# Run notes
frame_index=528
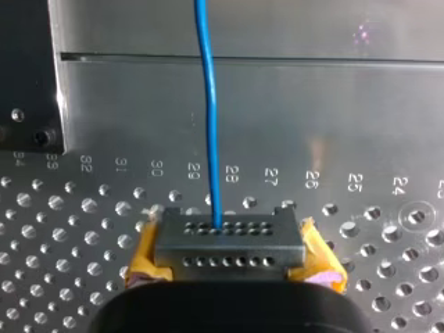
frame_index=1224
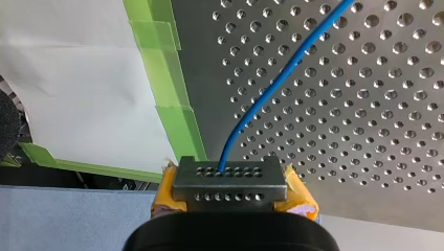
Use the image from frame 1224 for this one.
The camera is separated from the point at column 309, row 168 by 33.8 cm.
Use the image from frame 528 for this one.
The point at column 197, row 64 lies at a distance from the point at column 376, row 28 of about 8.0 cm.
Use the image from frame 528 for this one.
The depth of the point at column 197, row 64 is 19.9 cm.
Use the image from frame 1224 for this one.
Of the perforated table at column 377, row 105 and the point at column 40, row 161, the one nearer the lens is the perforated table at column 377, row 105.
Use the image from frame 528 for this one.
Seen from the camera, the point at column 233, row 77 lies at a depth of 19.8 cm.
